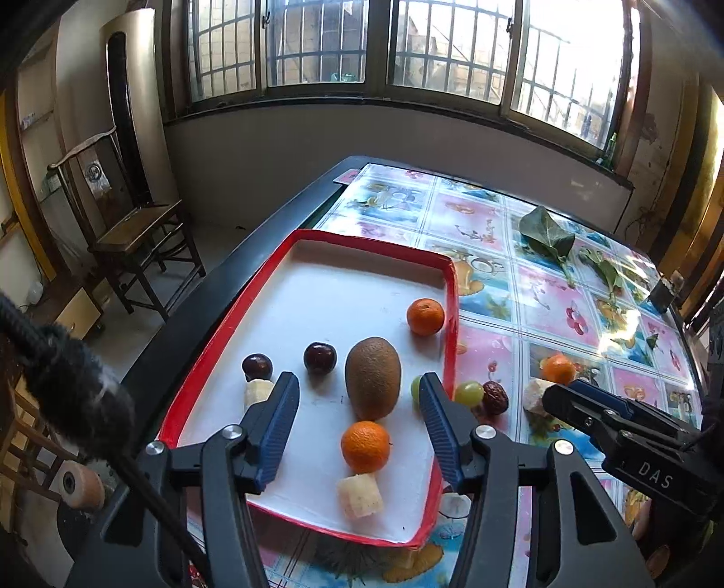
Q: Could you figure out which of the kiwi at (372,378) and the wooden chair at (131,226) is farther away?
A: the wooden chair
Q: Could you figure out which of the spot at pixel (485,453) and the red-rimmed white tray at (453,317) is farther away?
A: the red-rimmed white tray at (453,317)
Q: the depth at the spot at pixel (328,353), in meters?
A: 0.218 meters
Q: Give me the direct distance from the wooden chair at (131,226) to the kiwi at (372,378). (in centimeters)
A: 134.2 centimeters
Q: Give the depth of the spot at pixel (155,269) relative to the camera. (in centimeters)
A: 140.2 centimeters
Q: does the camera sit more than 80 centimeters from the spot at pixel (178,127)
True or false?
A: true
